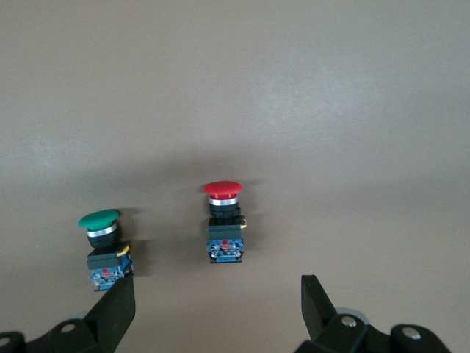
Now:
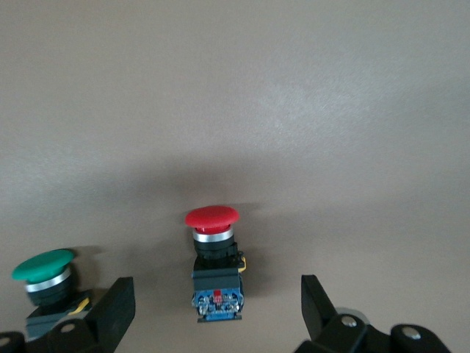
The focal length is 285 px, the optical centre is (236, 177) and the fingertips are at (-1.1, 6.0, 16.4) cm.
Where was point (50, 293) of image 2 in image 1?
[103, 239]
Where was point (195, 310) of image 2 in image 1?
[209, 254]
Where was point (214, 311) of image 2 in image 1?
[222, 255]
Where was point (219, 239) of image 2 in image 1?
[227, 203]
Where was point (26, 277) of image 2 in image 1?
[87, 226]
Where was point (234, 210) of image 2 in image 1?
[239, 184]
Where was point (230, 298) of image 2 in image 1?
[234, 247]
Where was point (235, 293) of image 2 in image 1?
[238, 243]
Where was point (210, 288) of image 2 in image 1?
[220, 239]
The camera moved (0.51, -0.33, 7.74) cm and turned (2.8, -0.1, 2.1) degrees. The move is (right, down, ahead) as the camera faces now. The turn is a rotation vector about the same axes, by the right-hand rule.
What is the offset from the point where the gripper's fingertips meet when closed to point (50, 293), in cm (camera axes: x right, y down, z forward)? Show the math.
Same point in image 1: (103, 239)
Lens distortion: small
With the camera's turn undone = (103, 239) rotated by (-2.8, 0.1, -2.1) degrees = (105, 259)
Parallax in x = 105 − 50 = 55 px
Pixels from centre = 105 − 236 = -131 px
Depth = (focal length × move right − pixels from centre × move ahead) ÷ parallax = (285 × 0.51 − (-131) × 7.74) ÷ 55 = (145.35 − (-1013.94)) ÷ 55 = 1159.29 ÷ 55 = 21.1 cm
Right of the camera ≈ -14.0 cm
Down from the camera ≈ 8.7 cm
From the fingertips = (right, down, depth) − fingertips = (-14.0, 8.7, 21.1) − (-1.1, 6.0, 16.4) = (-12.9, 2.7, 4.7) cm
Would closing now pinch that exact spot? no
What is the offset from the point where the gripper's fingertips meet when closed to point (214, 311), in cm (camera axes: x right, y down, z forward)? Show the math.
Same point in image 1: (222, 255)
Lens distortion: small
With the camera's turn undone = (222, 255) rotated by (-2.8, 0.1, -2.1) degrees = (225, 271)
Parallax in y = 271 − 311 = -40 px
Pixels from centre = 271 − 177 = 94 px
Depth = (focal length × move down − pixels from centre × move ahead) ÷ parallax = (285 × (-0.33) − 94 × 7.74) ÷ (-40) = (-94.05 − 727.56) ÷ (-40) = -821.61 ÷ (-40) = 20.5 cm
Right of the camera = (x − centre x) × depth ÷ focal length = (214 − 236) × 20.5 ÷ 285 = -1.6 cm
Down from the camera = (y − centre y) × depth ÷ focal length = (311 − 177) × 20.5 ÷ 285 = 9.6 cm
From the fingertips = (right, down, depth) − fingertips = (-1.6, 9.6, 20.5) − (-1.1, 6.0, 16.4) = (-0.5, 3.6, 4.1) cm
Would closing now pinch that exact spot? no
